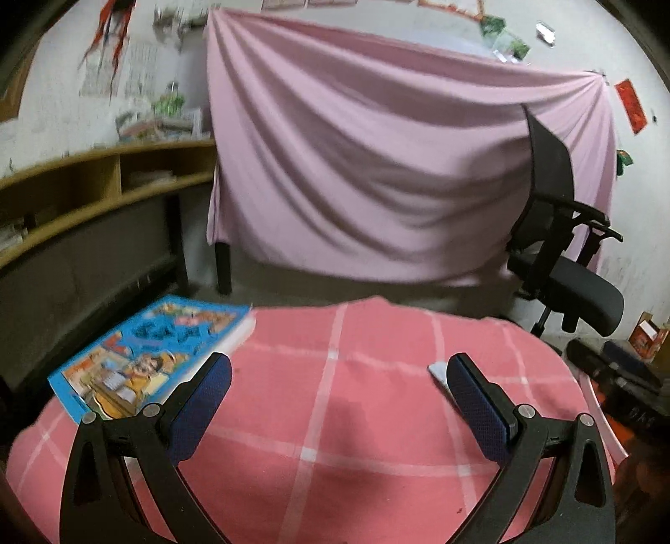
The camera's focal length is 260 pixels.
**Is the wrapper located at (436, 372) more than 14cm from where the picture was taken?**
Yep

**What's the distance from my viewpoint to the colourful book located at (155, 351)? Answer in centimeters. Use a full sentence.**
In camera coordinates, the colourful book located at (155, 351) has a depth of 17.4cm.

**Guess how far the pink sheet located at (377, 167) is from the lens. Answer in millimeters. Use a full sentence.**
Measured from the camera, the pink sheet located at (377, 167) is 806mm away.

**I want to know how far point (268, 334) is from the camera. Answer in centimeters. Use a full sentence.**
The z-distance from the camera to point (268, 334) is 24.5cm.

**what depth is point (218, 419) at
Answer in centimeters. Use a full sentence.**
The estimated depth of point (218, 419) from the camera is 14.7cm.

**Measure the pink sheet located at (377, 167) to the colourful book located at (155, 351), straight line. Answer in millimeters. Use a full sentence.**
In the real scene, the pink sheet located at (377, 167) and the colourful book located at (155, 351) are separated by 830mm, point to point.

